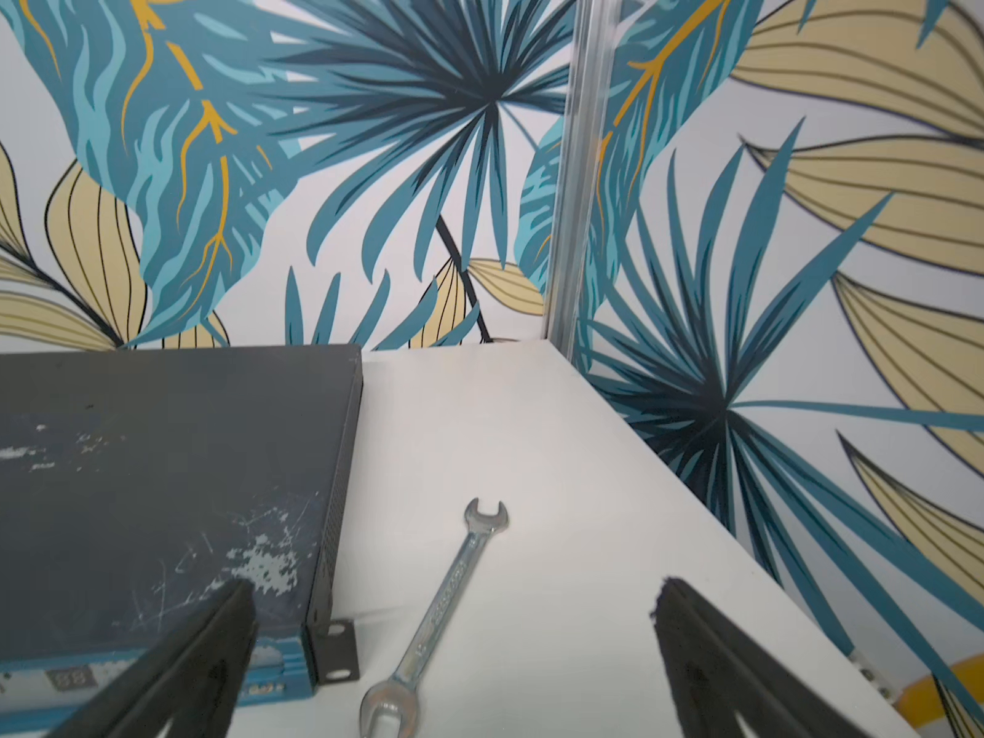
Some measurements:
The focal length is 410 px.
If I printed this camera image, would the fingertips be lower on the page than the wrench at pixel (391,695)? no
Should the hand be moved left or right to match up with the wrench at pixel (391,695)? left
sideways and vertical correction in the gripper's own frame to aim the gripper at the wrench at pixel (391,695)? left: 3.0 cm; down: 12.7 cm
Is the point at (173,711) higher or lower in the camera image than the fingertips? lower
